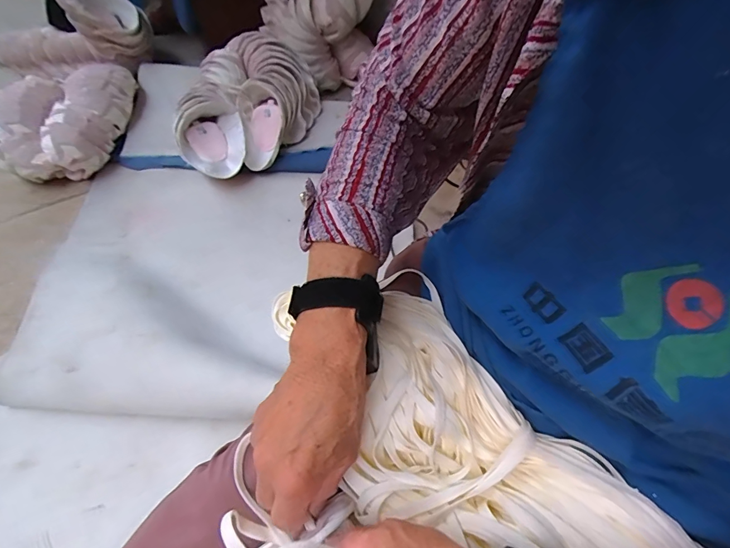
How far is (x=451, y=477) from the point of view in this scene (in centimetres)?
31.1

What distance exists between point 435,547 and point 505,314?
15.4 cm

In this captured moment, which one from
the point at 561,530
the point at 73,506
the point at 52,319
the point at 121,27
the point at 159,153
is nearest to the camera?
the point at 561,530

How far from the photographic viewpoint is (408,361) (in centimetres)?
33.5

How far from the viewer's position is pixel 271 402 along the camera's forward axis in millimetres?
280

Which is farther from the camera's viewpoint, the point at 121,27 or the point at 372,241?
the point at 121,27

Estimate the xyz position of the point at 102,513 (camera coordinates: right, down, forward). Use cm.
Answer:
(-39.3, 35.8, 60.8)

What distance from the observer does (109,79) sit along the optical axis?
3.736 feet

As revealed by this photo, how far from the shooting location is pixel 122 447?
66.4cm

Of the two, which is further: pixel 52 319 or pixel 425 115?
pixel 52 319

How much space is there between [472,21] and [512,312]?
0.618ft

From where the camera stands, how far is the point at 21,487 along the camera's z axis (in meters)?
0.65

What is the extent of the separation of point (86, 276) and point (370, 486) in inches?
31.34

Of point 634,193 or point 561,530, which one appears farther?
point 561,530

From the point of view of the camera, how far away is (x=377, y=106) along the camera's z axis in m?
0.29

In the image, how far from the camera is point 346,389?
26.6 cm

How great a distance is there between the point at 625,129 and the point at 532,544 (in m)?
0.26

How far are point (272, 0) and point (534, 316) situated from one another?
1287 millimetres

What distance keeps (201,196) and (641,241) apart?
1.01 meters

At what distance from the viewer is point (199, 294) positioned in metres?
0.83

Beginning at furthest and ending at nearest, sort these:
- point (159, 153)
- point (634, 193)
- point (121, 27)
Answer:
point (121, 27) → point (159, 153) → point (634, 193)

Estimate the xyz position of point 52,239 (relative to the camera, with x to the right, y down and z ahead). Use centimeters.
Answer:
(-76.9, -8.6, 99.0)

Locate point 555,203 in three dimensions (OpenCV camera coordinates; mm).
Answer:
(110, -41, 238)
